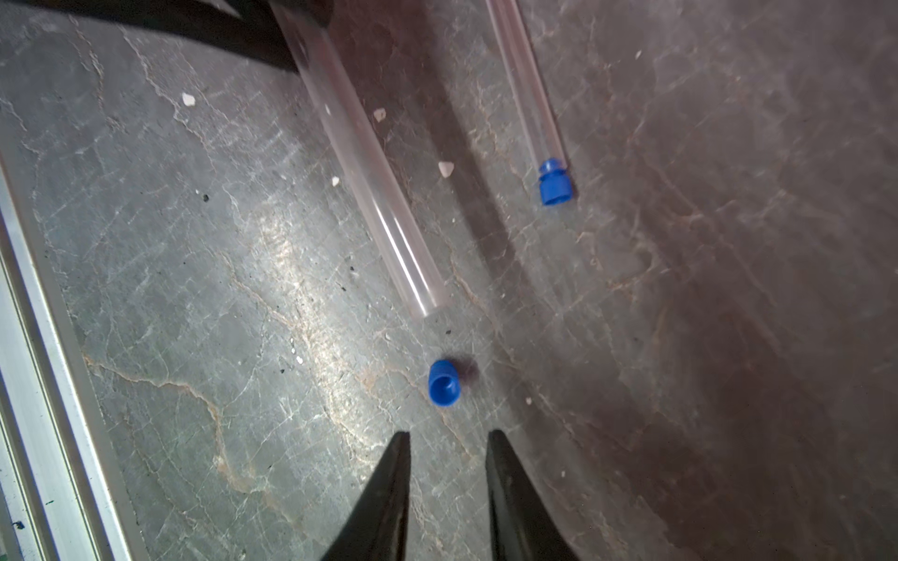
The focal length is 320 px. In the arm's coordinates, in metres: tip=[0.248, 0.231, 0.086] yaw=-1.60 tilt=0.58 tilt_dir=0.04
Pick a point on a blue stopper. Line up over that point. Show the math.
Blue stopper: at (444, 384)
Going straight down, the gripper lands at: (452, 398)
Error right in the picture: about -0.004 m
Error up in the picture: about 0.006 m
Picture right, in the arm's axes = (cos(yaw), sin(yaw)) = (cos(-1.60), sin(-1.60)) = (-0.029, -1.000)
Picture up, in the arm's axes = (-sin(yaw), cos(yaw)) = (1.000, -0.029)
Move = error right * picture right + error up * picture up = -0.004 * (-0.029, -1.000) + 0.006 * (1.000, -0.029) = (0.006, 0.004) m
New position = tip + move = (0.248, 0.231) + (0.006, 0.004) = (0.254, 0.235) m
Length of the move = sqrt(0.006^2 + 0.004^2) = 0.007 m
Lined up before the move (within 0.02 m)? 0.007 < 0.02, so yes
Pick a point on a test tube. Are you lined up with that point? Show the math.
Test tube: at (556, 191)
Going straight down, the gripper lands at: (452, 398)
Error right in the picture: about 0.053 m
Error up in the picture: about 0.098 m
Picture right, in the arm's axes = (cos(yaw), sin(yaw)) = (cos(-1.60), sin(-1.60)) = (-0.029, -1.000)
Picture up, in the arm's axes = (-sin(yaw), cos(yaw)) = (1.000, -0.029)
Move = error right * picture right + error up * picture up = 0.053 * (-0.029, -1.000) + 0.098 * (1.000, -0.029) = (0.096, -0.056) m
New position = tip + move = (0.248, 0.231) + (0.096, -0.056) = (0.344, 0.175) m
Length of the move = sqrt(0.096^2 + (-0.056)^2) = 0.111 m
Lined up (within 0.02 m)? 0.111 >= 0.02, so no
